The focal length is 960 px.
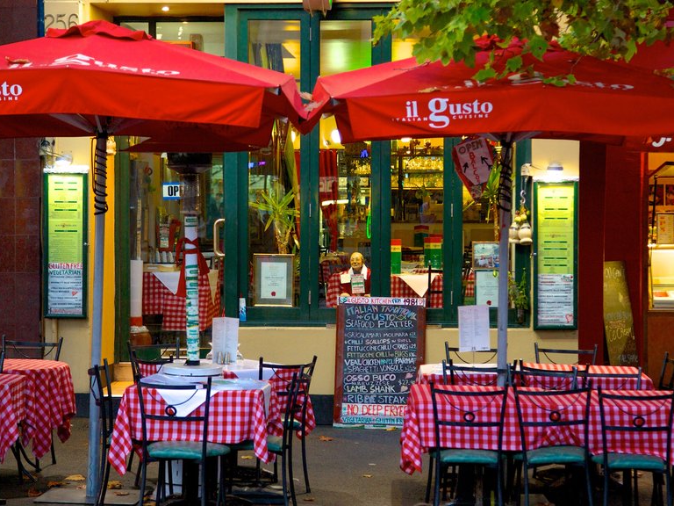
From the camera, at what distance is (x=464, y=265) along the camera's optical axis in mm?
10785

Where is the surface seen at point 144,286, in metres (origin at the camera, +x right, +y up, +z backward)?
(-2.29, -0.40, -11.42)

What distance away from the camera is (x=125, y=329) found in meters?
11.4

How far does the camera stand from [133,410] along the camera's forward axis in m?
6.48

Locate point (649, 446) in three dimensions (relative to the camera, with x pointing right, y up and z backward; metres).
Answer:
(2.10, -1.30, -6.50)

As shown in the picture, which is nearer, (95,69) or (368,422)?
(95,69)

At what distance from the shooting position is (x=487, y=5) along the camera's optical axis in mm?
6474

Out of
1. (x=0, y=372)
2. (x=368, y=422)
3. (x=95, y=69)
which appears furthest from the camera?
(x=368, y=422)

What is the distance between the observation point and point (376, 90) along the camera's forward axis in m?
6.40

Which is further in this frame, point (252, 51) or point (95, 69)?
point (252, 51)

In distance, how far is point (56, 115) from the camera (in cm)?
753

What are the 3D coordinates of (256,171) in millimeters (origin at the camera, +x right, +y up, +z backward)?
(-911, 921, -10935)

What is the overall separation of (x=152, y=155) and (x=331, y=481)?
499 cm

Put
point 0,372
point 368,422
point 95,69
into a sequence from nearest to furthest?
1. point 95,69
2. point 0,372
3. point 368,422

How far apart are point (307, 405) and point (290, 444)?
1.69ft

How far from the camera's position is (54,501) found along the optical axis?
729 centimetres

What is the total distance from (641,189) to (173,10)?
20.5 ft

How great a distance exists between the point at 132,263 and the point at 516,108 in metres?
6.44

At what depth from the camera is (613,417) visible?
21.3ft

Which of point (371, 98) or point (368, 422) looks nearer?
point (371, 98)

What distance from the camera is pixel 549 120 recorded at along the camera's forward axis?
6.10 metres

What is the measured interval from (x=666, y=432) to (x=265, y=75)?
12.4 ft

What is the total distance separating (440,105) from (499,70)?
0.72m
